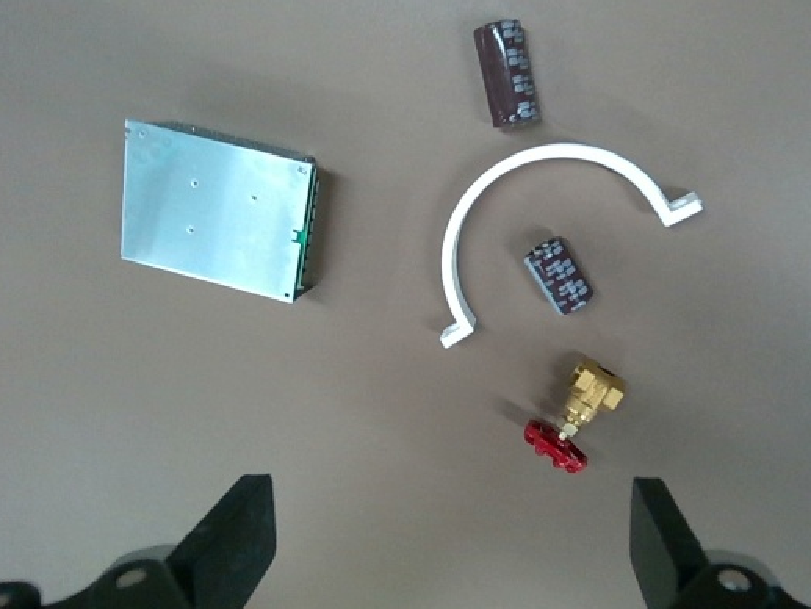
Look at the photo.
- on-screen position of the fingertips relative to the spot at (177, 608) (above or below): above
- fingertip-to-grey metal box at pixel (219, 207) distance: 318mm
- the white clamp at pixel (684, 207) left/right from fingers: right 134mm
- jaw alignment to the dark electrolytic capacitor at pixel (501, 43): right 17mm, then up 188mm
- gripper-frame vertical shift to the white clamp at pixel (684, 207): up 89mm
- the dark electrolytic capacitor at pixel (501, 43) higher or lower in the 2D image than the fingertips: higher
